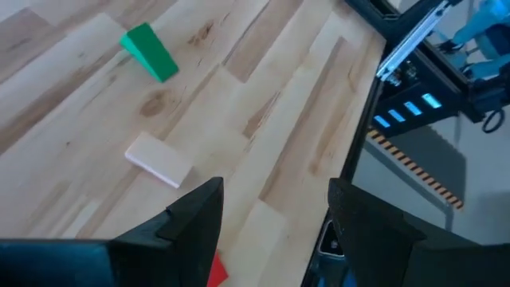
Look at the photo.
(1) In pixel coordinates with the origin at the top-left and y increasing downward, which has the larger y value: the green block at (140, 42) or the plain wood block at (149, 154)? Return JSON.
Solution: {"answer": "the plain wood block"}
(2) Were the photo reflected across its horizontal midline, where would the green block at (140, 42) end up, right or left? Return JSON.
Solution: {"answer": "left"}
